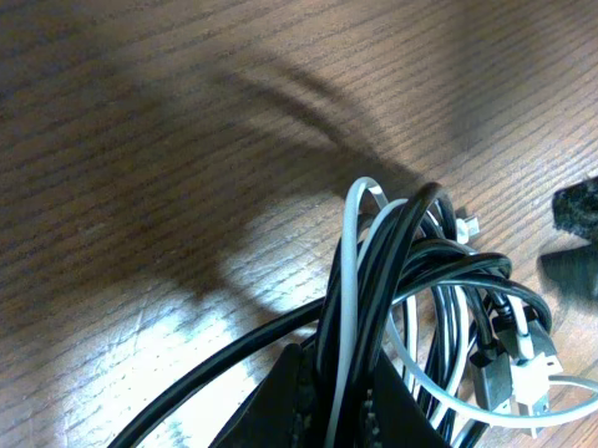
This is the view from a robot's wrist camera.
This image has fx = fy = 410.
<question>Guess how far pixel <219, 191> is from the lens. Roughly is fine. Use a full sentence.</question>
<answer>The range from the camera to pixel <219, 191> is 12 cm.</answer>
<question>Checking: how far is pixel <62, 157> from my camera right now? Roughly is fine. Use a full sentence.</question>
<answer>Seen from the camera, pixel <62, 157> lies at a depth of 10 cm.</answer>
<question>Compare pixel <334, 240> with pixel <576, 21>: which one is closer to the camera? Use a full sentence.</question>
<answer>Of pixel <576, 21> and pixel <334, 240>, the one nearer the lens is pixel <334, 240>.</answer>
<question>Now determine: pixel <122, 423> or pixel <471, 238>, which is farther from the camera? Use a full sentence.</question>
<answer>From the camera's viewpoint, the farther of pixel <122, 423> and pixel <471, 238> is pixel <471, 238>.</answer>
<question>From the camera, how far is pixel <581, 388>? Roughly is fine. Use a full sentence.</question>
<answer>The depth at pixel <581, 388> is 21 cm.</answer>
